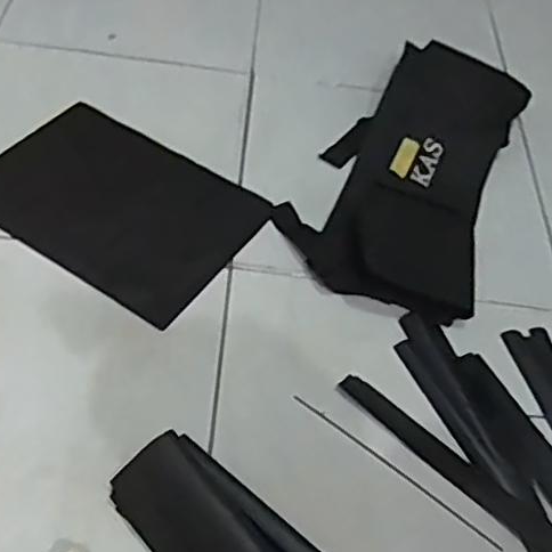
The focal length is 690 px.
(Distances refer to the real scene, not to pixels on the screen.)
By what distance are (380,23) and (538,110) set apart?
0.307m

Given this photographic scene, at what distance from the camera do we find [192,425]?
0.667 meters

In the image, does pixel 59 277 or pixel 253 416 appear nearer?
pixel 253 416

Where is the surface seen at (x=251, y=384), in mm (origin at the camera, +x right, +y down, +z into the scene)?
(-26, 113, 714)

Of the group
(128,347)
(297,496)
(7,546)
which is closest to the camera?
(7,546)

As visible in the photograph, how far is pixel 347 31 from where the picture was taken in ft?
4.139

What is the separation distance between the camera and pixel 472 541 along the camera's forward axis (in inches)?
25.51

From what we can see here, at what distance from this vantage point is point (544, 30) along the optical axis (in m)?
1.249

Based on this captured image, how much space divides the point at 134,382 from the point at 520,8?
978mm

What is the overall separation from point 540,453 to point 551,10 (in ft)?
2.803

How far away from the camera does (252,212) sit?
0.870 m

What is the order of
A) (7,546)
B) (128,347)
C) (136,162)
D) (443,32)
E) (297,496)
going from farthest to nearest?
(443,32), (136,162), (128,347), (297,496), (7,546)

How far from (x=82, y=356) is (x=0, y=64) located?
20.19 inches

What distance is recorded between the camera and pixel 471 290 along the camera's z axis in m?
0.836

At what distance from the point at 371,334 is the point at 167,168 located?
339 mm

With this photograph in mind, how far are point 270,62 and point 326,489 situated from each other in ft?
2.377

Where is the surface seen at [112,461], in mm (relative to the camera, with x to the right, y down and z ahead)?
(-153, 173, 626)

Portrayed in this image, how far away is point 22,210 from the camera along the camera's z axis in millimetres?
827

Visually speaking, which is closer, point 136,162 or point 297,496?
point 297,496

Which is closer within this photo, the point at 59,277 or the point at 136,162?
the point at 59,277

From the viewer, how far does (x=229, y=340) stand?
74.4cm

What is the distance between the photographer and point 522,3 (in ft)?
4.216

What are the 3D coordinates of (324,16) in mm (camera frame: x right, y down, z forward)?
(80, -451, 1287)
